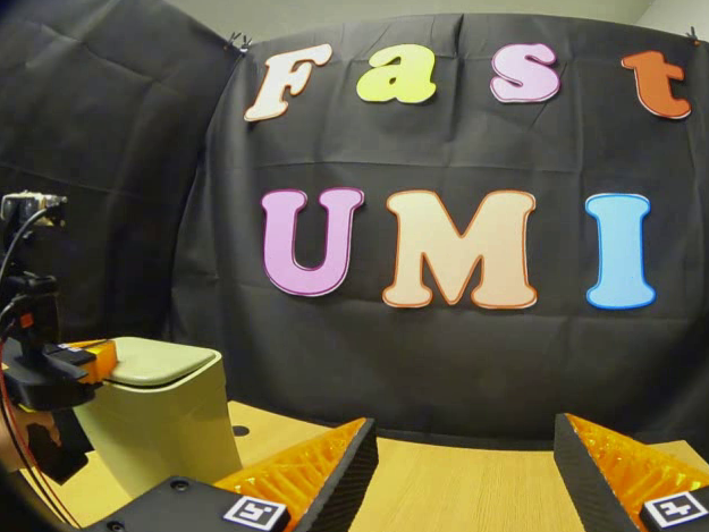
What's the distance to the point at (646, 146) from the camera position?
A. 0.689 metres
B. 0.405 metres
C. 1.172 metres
A
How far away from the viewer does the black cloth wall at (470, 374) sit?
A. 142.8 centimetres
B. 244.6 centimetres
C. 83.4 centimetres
C
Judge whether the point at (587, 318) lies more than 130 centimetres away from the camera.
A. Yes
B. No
B
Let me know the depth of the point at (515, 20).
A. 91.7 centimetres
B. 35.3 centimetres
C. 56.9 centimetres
A
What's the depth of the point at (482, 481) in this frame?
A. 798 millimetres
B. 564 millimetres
B
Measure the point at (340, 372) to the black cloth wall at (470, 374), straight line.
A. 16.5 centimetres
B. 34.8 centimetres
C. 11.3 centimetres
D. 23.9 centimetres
B
